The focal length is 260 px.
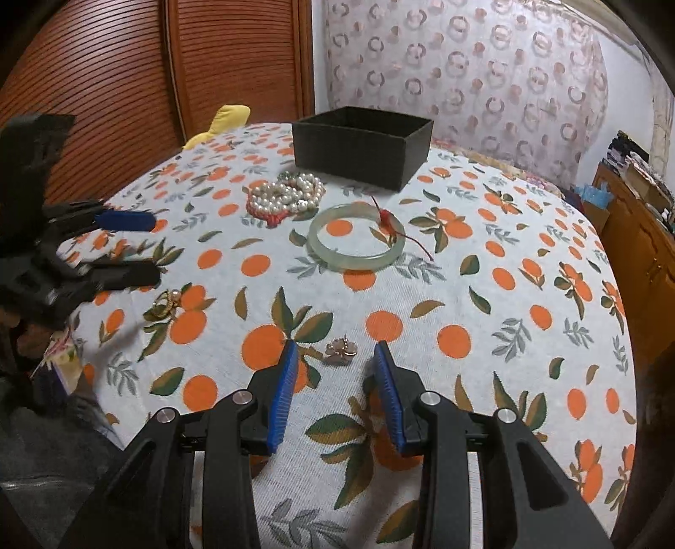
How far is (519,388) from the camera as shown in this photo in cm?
11.2

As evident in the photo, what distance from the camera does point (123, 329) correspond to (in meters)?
0.139

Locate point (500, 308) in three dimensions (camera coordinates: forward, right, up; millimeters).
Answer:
(149, 110, -16)

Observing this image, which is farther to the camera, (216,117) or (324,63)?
(324,63)

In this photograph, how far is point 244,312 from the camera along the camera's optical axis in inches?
5.96

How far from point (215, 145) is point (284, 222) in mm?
325

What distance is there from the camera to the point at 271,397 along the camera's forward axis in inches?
3.08

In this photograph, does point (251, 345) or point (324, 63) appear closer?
point (251, 345)

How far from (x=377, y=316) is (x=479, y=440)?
3.68 inches

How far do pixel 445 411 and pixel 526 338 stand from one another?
106 millimetres

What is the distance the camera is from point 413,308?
5.97 inches

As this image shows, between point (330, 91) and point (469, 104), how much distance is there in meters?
1.220

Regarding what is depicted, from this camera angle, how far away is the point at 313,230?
0.194m

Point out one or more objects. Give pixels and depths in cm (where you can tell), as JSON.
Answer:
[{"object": "black box", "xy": [363, 146], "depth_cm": 22.4}, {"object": "pale green bangle", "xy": [355, 243]}, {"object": "yellow plush toy", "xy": [222, 123], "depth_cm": 55.4}, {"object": "gold ring", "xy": [167, 304]}, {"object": "slatted wooden door", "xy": [127, 76]}, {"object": "small pinkish brooch", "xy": [341, 349], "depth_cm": 12.7}]

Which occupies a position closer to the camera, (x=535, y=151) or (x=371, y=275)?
(x=371, y=275)

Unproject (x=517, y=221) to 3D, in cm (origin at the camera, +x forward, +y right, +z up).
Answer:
(21.7, 18.9, 6.6)

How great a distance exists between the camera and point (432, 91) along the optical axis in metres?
1.499

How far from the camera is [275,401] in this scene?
7.6 cm
